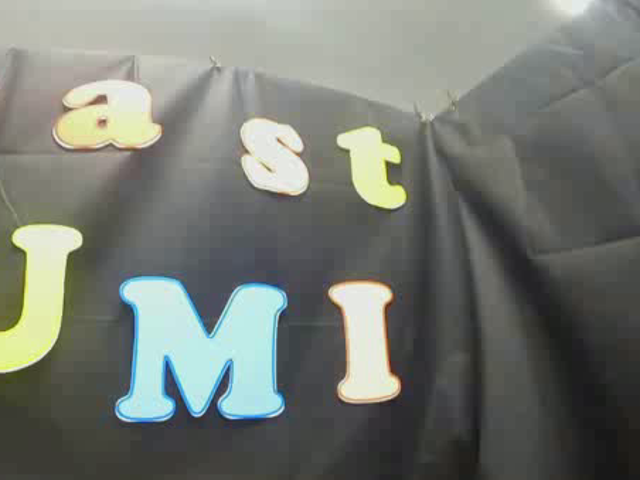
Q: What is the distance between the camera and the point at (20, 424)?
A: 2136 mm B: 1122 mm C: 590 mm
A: C
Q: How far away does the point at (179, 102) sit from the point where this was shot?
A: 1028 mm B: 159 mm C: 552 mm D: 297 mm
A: A
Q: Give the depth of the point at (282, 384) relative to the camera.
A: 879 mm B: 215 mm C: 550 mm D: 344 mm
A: A
